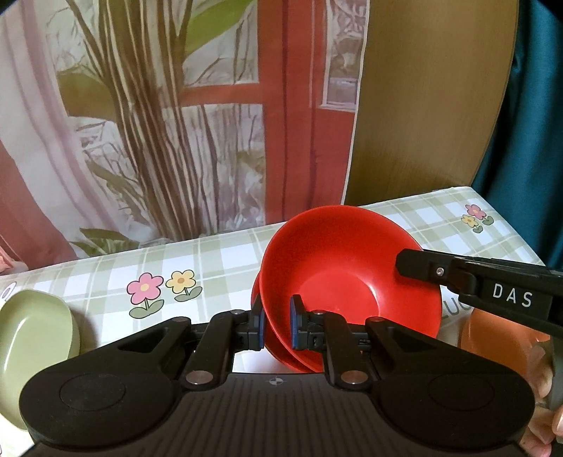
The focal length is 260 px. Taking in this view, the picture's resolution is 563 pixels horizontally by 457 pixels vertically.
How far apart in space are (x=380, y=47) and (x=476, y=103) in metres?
0.19

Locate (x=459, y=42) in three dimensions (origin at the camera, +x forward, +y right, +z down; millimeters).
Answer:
(204, 225, -237)

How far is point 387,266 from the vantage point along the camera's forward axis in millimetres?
197

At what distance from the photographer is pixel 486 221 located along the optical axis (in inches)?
11.96

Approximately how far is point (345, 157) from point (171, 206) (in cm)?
20.5

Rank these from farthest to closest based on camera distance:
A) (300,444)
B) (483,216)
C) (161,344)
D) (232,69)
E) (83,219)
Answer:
(483,216) > (83,219) > (232,69) > (161,344) > (300,444)

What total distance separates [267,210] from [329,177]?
0.272ft

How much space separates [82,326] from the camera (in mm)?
184

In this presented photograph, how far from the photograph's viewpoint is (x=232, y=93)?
206 mm

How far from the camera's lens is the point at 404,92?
0.835 feet

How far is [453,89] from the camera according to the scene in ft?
0.83

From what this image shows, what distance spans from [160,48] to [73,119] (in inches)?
3.98

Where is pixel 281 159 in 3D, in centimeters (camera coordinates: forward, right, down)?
(27.0, 0.2, -7.5)

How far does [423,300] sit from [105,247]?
1.163 ft

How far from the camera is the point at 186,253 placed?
0.27 metres

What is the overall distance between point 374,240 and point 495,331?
16.0 centimetres

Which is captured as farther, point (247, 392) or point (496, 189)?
point (496, 189)

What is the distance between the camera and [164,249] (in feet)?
0.89

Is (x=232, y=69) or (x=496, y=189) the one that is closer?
(x=232, y=69)

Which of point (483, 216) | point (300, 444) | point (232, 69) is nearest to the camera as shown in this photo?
point (300, 444)

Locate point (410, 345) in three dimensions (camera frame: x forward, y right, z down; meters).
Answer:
(0.073, 0.043, 0.037)

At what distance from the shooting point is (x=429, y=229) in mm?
293

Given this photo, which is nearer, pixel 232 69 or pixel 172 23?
pixel 172 23
